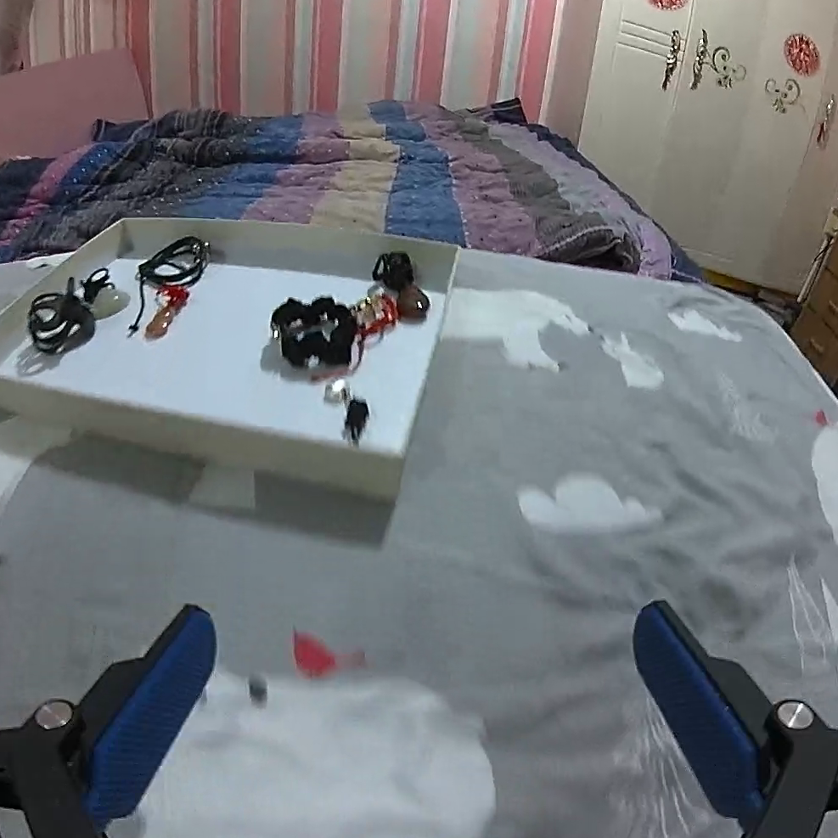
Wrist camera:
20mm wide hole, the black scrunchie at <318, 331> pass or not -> Nope.
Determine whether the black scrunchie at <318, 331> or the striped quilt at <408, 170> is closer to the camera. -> black scrunchie
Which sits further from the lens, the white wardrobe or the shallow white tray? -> white wardrobe
